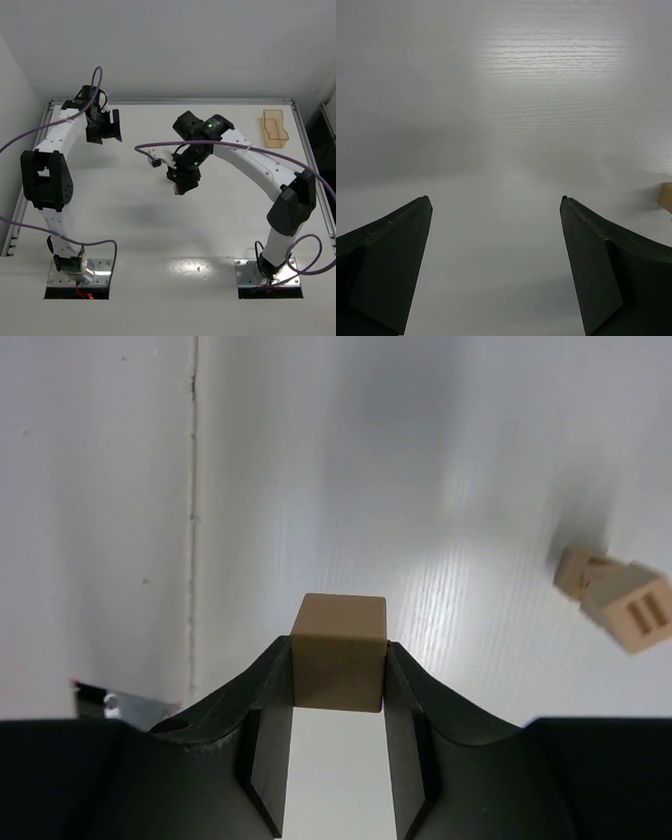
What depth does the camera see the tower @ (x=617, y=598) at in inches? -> approx. 7.5 inches
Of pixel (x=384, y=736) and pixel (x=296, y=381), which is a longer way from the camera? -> pixel (x=384, y=736)
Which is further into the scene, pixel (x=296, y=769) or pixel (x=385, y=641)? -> pixel (x=296, y=769)
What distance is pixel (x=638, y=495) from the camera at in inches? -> approx. 11.0 inches
